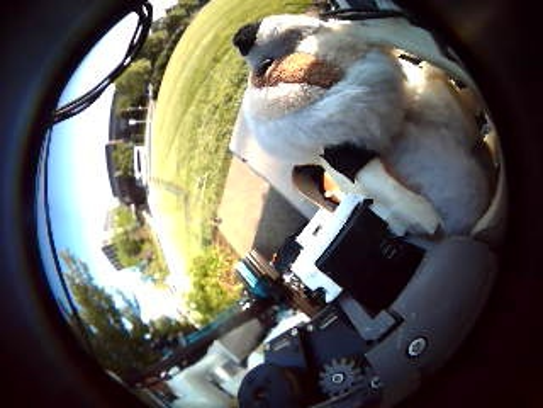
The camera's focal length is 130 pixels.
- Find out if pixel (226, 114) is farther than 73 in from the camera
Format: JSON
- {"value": false}
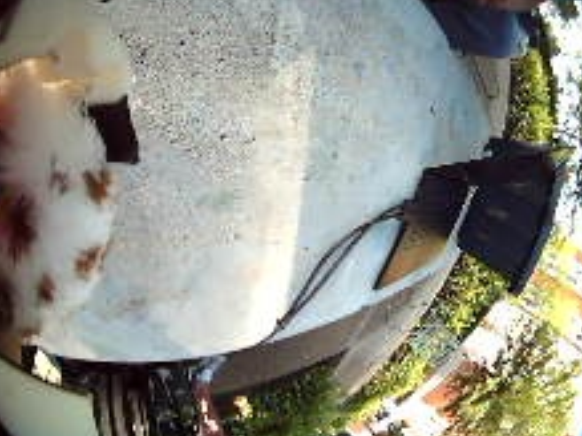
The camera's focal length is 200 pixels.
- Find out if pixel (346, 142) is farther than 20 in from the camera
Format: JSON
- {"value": false}
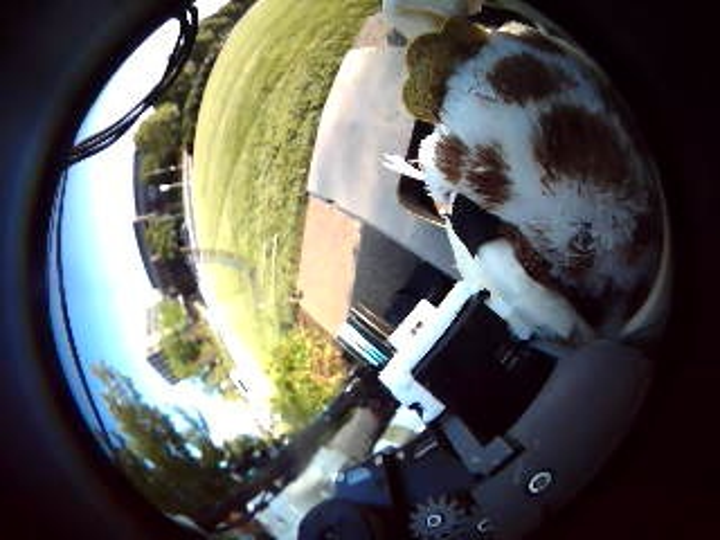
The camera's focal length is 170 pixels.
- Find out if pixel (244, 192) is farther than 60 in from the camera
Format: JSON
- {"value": true}
